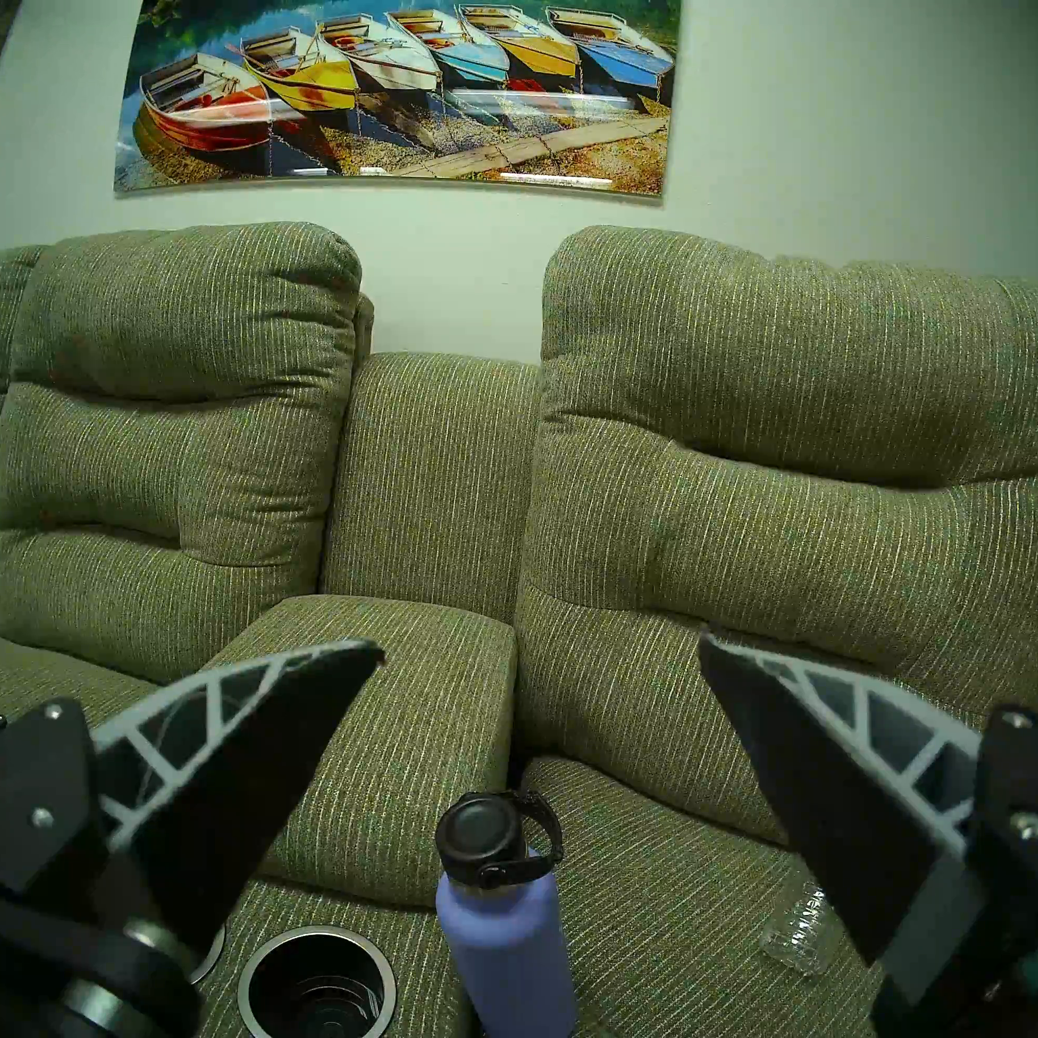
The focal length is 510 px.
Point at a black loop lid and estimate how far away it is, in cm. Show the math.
Location: (478, 834)
Edge pixels: (492, 793), (505, 884)
Span in pixels = sqrt((505 - 492)^2 + (884 - 793)^2) = 92 px
Real span ≈ 4.8 cm
Depth = focal length * real span / span in pixels = 510 * 4.8 / 92 = 26.6 cm
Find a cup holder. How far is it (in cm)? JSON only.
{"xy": [315, 982], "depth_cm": 31.0}
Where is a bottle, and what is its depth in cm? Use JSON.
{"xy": [497, 899], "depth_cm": 25.2}
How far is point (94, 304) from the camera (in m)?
0.607
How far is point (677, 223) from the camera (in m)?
0.894
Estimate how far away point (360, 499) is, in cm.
72.8
